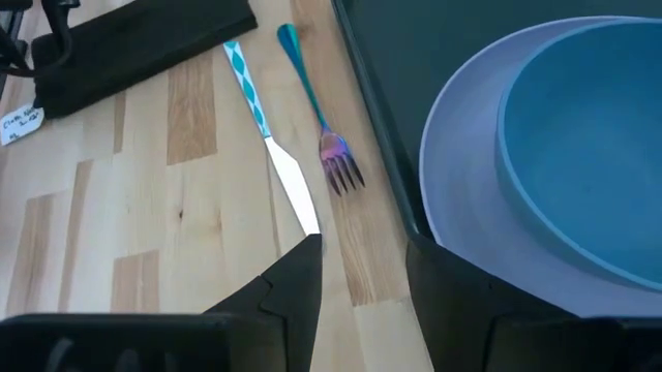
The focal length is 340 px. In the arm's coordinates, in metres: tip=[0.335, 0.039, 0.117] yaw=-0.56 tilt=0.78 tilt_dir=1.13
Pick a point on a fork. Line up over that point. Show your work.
Fork: at (331, 155)
Where the gripper would land: (371, 293)
Gap right in the image ≈ -0.027 m
Gap up in the image ≈ 0.109 m
Image right, in the arm's axes = (cos(yaw), sin(yaw)) = (cos(-0.56), sin(-0.56)) = (0.847, -0.531)
Image up, in the arm's axes = (-sin(yaw), cos(yaw)) = (0.531, 0.847)
Move = gap right * image right + gap up * image up = -0.027 * (0.847, -0.531) + 0.109 * (0.531, 0.847) = (0.035, 0.107) m
New position = tip + move = (0.335, 0.039) + (0.035, 0.107) = (0.370, 0.146) m
Distance to move = sqrt(0.035^2 + 0.107^2) = 0.113 m
Lined up before moving (within 0.02 m)? 0.113 >= 0.02, so no
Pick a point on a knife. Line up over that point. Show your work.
Knife: at (271, 145)
Where the gripper would land: (371, 293)
Gap right in the image ≈ -0.078 m
Gap up in the image ≈ 0.123 m
Image right, in the arm's axes = (cos(yaw), sin(yaw)) = (cos(-0.56), sin(-0.56)) = (0.847, -0.531)
Image up, in the arm's axes = (-sin(yaw), cos(yaw)) = (0.531, 0.847)
Move = gap right * image right + gap up * image up = -0.078 * (0.847, -0.531) + 0.123 * (0.531, 0.847) = (-0.001, 0.146) m
New position = tip + move = (0.335, 0.039) + (-0.001, 0.146) = (0.334, 0.185) m
Distance to move = sqrt((-0.001)^2 + 0.146^2) = 0.146 m
Lined up before moving (within 0.02 m)? 0.146 >= 0.02, so no
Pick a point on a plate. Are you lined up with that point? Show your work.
Plate: at (467, 207)
Where the gripper would land: (371, 293)
Gap right in the image ≈ 0.069 m
Gap up in the image ≈ 0.056 m
Image right, in the arm's axes = (cos(yaw), sin(yaw)) = (cos(-0.56), sin(-0.56)) = (0.847, -0.531)
Image up, in the arm's axes = (-sin(yaw), cos(yaw)) = (0.531, 0.847)
Move = gap right * image right + gap up * image up = 0.069 * (0.847, -0.531) + 0.056 * (0.531, 0.847) = (0.088, 0.011) m
New position = tip + move = (0.335, 0.039) + (0.088, 0.011) = (0.423, 0.050) m
Distance to move = sqrt(0.088^2 + 0.011^2) = 0.089 m
Lined up (within 0.02 m)? 0.089 >= 0.02, so no
